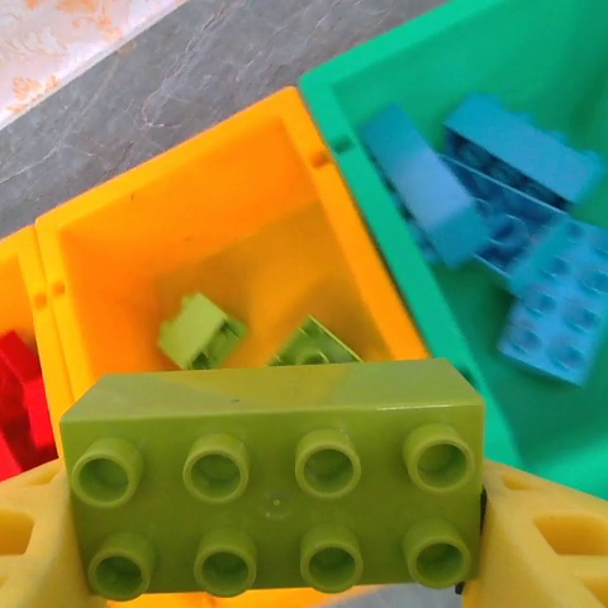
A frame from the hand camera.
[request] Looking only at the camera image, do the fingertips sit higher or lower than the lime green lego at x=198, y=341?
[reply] In the camera image, the fingertips appear lower than the lime green lego at x=198, y=341.
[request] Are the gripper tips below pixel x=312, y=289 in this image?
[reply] Yes.
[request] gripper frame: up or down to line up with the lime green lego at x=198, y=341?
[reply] Move the gripper down.
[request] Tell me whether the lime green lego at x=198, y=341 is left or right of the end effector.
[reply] I'd say left.
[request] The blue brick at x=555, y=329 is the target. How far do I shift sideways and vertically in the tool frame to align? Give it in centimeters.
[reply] It's 10.4 cm right and 2.3 cm down.
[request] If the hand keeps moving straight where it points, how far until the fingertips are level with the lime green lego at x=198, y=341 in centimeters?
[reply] Roughly 12.1 cm.
